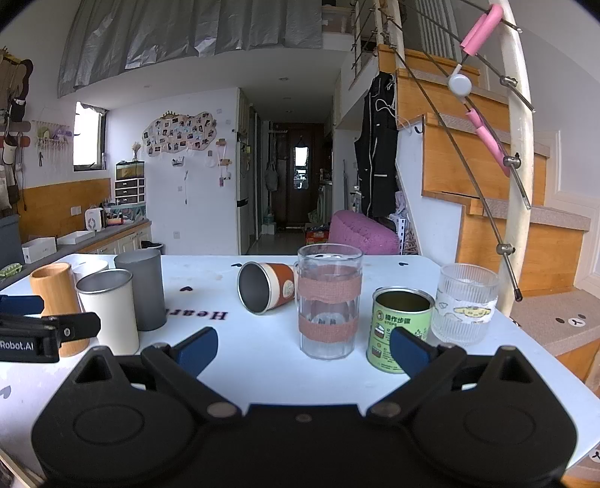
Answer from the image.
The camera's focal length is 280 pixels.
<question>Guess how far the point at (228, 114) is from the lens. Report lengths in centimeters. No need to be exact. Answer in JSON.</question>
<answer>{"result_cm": 265}</answer>
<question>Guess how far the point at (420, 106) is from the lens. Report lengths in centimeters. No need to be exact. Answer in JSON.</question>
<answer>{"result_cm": 89}</answer>
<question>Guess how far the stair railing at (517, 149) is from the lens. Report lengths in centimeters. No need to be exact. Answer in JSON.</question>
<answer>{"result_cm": 39}</answer>
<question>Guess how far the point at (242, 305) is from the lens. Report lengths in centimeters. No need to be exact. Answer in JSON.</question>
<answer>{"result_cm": 47}</answer>
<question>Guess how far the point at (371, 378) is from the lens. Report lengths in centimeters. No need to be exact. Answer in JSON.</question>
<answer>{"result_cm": 29}</answer>
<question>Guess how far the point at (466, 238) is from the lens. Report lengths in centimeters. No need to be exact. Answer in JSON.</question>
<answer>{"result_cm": 57}</answer>
